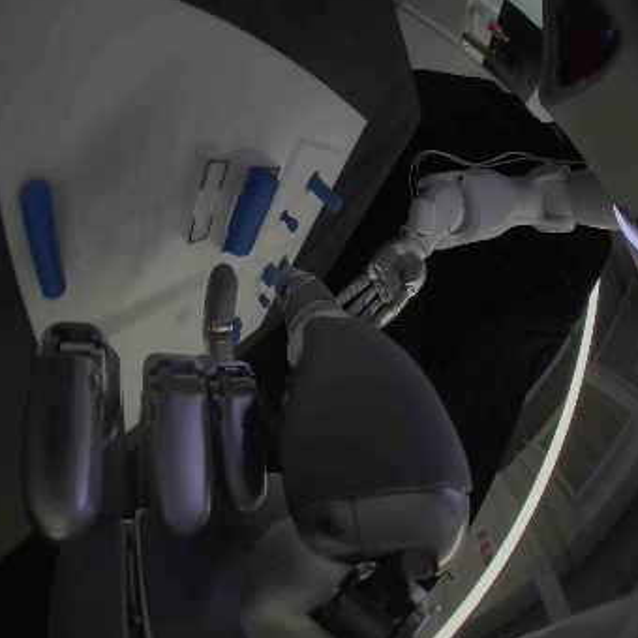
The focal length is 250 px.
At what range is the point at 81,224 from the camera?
0.09m

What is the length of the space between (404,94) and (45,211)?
49.5cm

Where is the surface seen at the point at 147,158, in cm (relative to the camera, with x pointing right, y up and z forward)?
(-8.8, 7.1, 10.2)

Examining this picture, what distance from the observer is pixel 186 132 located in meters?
0.11

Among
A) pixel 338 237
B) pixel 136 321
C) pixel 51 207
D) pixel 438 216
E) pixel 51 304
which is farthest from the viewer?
pixel 338 237

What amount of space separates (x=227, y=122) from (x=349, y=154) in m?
0.25

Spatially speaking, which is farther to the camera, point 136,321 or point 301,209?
point 301,209

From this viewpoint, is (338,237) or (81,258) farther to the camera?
(338,237)

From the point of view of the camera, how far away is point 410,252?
0.43m

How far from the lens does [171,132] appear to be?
10.5 centimetres

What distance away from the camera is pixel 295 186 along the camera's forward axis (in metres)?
0.26

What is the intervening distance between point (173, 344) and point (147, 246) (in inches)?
5.39

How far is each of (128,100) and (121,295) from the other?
0.11 metres

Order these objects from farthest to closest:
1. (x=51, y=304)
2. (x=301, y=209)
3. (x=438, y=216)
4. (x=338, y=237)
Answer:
(x=338, y=237), (x=438, y=216), (x=301, y=209), (x=51, y=304)

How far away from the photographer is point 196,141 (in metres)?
0.12

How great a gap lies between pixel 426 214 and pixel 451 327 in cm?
53.0

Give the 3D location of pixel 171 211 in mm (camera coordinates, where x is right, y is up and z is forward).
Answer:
(-95, 59, 140)

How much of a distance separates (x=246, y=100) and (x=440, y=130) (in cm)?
114.7

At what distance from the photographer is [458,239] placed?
1.426 feet

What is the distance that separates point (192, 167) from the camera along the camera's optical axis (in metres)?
0.13

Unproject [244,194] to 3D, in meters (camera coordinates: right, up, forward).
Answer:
(-0.053, 0.075, 0.172)

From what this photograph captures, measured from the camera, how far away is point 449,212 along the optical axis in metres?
0.41

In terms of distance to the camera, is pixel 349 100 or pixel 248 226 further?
pixel 349 100
